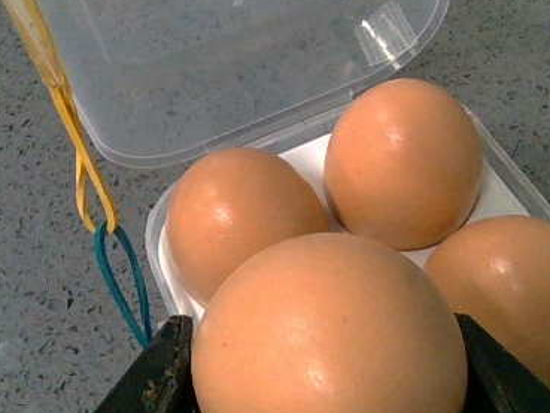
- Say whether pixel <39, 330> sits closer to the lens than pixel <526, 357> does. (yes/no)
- no
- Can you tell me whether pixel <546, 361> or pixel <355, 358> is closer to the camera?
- pixel <355, 358>
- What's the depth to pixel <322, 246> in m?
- around 0.086 meters
